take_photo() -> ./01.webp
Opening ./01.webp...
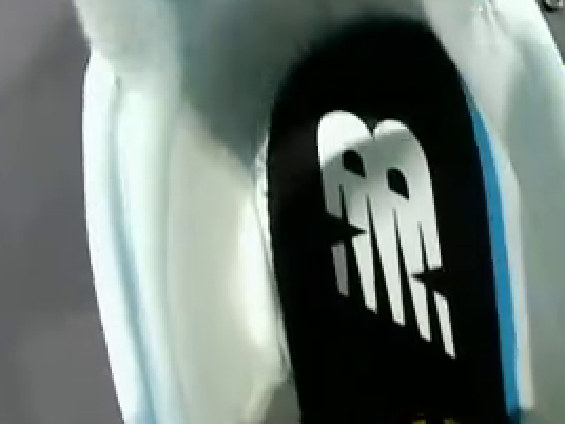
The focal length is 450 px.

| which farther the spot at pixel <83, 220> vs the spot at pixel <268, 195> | The spot at pixel <83, 220>. |
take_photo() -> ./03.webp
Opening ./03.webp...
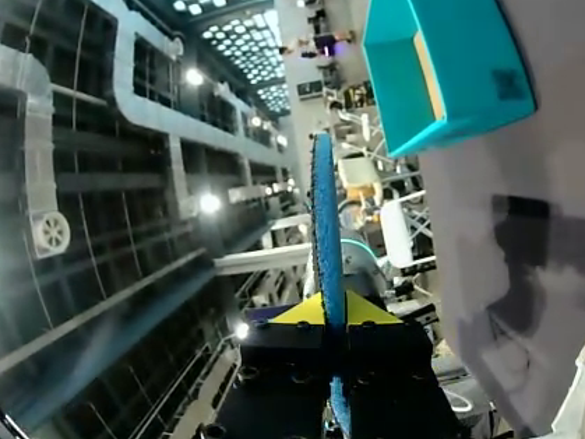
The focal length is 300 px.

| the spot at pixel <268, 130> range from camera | 742.9 cm. |
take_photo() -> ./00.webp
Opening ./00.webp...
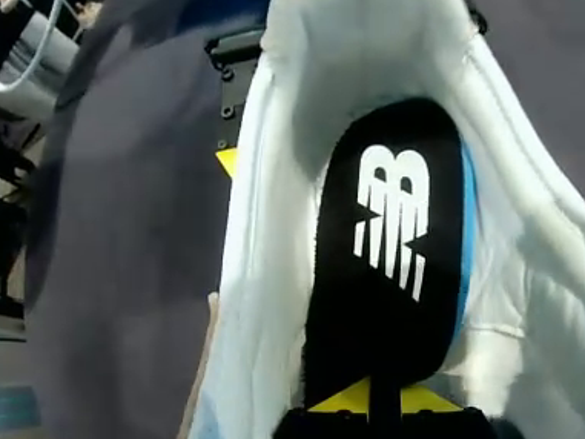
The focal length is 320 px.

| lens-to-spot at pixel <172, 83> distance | 23.1 cm. |
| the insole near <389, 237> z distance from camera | 11.2 cm. |
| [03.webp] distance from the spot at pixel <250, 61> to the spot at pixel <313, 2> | 230.9 cm. |
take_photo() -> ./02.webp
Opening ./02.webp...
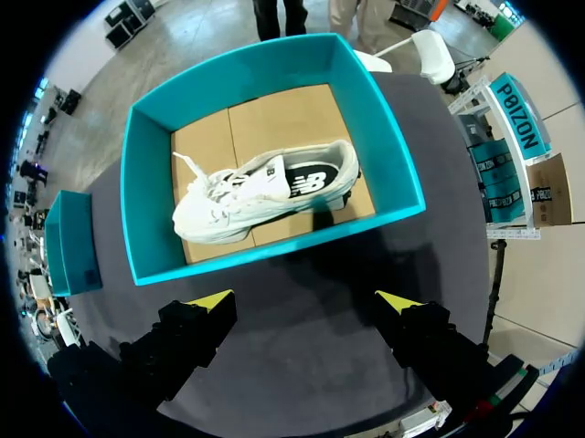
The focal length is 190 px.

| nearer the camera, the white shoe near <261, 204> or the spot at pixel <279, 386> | The white shoe near <261, 204>. |
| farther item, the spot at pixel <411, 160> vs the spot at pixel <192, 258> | The spot at pixel <192, 258>. |
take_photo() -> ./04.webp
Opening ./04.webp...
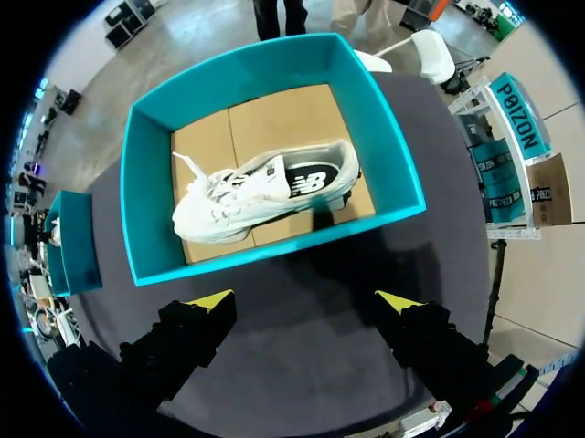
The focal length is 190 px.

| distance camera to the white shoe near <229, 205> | 21.2 cm. |
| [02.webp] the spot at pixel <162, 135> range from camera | 28.4 cm. |
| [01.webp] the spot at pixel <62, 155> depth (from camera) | 18.0 cm. |
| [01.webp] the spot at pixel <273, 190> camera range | 11.7 cm. |
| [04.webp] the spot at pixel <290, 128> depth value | 31.6 cm. |
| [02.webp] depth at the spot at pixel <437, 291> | 31.5 cm. |
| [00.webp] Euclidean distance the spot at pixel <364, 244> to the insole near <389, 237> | 1.0 cm. |
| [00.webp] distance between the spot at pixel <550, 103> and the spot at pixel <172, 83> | 27.0 cm. |
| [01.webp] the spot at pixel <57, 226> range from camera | 17.8 cm. |
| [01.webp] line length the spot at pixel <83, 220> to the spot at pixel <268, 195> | 10.0 cm. |
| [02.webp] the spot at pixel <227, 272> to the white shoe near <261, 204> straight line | 17.6 cm. |
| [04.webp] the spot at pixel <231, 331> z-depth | 30.9 cm. |
